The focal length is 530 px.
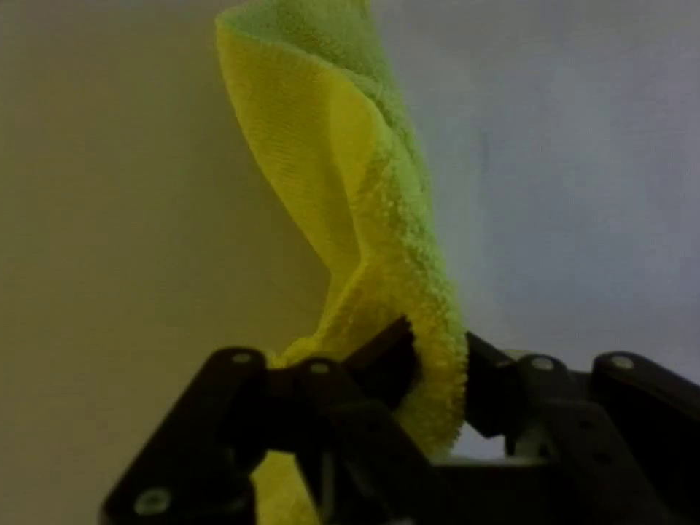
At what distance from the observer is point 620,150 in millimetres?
277

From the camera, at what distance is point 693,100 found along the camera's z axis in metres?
0.284

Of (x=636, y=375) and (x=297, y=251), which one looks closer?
(x=636, y=375)

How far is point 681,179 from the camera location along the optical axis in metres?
0.285

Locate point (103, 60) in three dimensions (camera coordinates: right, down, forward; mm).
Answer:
(-106, -87, 226)

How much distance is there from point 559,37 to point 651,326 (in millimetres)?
154

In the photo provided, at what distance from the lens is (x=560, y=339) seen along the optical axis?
277 millimetres

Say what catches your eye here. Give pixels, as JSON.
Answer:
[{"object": "cloth", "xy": [318, 154]}]

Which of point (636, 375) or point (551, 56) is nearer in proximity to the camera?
point (636, 375)

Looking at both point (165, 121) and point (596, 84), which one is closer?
point (165, 121)

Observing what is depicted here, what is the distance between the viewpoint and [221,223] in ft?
0.786

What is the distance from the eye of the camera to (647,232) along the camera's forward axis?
0.283m

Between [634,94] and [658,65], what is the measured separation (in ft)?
0.065

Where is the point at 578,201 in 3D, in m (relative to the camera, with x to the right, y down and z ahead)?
(0.114, -0.030, 0.275)

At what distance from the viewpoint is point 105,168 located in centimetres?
22.8

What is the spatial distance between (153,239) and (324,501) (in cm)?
16.2

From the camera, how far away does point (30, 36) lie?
0.720ft

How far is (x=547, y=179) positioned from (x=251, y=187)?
14.5cm
